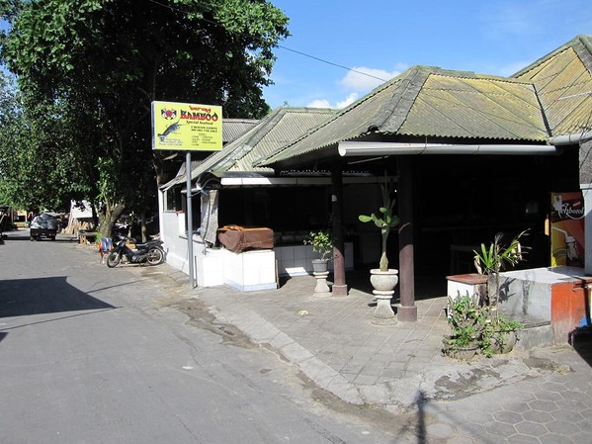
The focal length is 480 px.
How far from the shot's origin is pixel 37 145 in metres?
25.1

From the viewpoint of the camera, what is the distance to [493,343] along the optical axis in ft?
18.4

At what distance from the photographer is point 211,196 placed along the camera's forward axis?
38.0 feet

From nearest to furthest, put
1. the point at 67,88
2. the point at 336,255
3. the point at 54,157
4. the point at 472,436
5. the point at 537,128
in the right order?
the point at 472,436
the point at 537,128
the point at 336,255
the point at 67,88
the point at 54,157

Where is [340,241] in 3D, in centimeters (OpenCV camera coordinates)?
(86, 38, 933)

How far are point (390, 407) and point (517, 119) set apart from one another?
540cm

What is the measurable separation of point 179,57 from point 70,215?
33789mm

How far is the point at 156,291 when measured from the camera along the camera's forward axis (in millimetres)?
11746

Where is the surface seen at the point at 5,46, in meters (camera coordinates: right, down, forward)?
(-10.13, -6.10, 16.69)

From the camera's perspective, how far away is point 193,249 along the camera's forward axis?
12817 millimetres

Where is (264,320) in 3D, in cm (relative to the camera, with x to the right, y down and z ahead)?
(-52, 164, 794)

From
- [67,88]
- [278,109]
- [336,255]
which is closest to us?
[336,255]

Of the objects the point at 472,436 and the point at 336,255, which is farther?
the point at 336,255

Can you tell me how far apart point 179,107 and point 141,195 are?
12141mm

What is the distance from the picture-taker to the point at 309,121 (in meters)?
13.9

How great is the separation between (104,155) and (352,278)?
17769mm

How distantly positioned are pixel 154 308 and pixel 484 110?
720 centimetres

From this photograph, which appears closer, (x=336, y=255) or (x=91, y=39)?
(x=336, y=255)

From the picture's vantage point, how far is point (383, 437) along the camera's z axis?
12.9 feet

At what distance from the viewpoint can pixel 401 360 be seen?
222 inches

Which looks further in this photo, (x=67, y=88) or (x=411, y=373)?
(x=67, y=88)

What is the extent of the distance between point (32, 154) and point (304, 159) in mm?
21970

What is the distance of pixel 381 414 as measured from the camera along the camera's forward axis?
14.5 feet
